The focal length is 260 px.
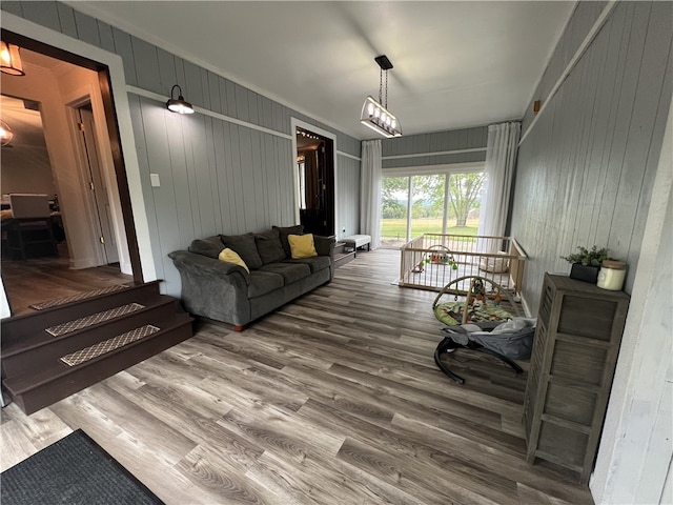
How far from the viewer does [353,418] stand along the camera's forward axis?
5.27 ft

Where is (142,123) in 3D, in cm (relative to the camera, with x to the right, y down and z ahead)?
(-192, -128, 254)

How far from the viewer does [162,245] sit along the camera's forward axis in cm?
277

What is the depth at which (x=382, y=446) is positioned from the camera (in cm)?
142

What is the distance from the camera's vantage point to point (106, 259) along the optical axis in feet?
12.1

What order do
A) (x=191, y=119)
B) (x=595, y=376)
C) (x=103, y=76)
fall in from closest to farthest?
(x=595, y=376) → (x=103, y=76) → (x=191, y=119)

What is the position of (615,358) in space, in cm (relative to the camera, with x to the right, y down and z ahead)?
(117, 44, 108)

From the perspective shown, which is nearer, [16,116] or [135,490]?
[135,490]

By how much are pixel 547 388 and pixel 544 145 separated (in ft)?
9.18

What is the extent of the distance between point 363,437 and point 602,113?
7.56 feet

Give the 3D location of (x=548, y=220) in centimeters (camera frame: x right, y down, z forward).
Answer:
(203, -31, 246)

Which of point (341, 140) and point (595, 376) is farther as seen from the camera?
point (341, 140)

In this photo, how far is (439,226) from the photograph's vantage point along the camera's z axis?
632cm

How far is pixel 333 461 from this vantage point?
52.7 inches

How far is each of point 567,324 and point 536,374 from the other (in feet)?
1.24

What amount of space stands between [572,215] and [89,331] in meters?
3.82

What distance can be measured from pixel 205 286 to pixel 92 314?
925mm

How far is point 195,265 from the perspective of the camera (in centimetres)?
261

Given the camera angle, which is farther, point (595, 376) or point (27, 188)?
point (27, 188)

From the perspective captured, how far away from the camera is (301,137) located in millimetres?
5742

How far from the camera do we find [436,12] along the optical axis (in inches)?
84.3

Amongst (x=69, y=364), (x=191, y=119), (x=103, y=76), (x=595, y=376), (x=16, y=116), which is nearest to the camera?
(x=595, y=376)

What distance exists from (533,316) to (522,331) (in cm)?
128
